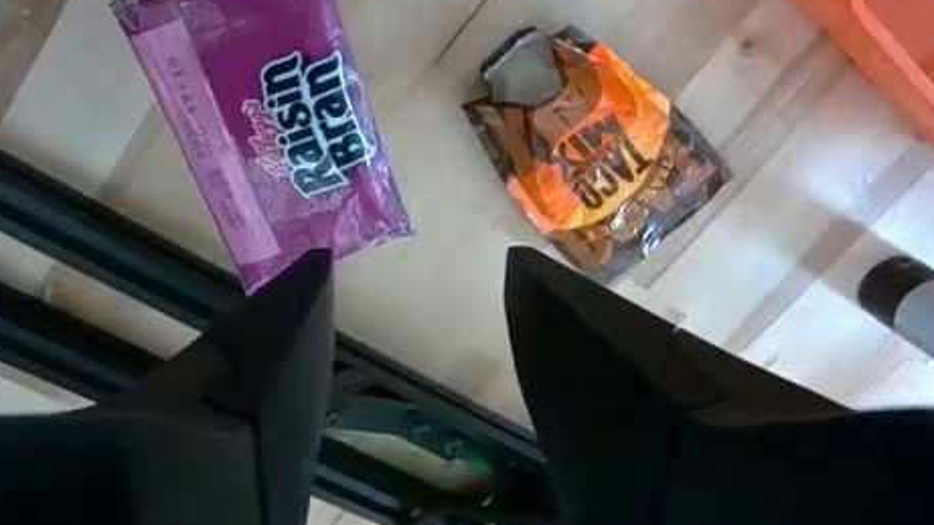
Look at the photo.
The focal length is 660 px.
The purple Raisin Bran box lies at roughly 5.2 inches from the camera.
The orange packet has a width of 2.8 inches.
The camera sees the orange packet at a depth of 10.9 inches.
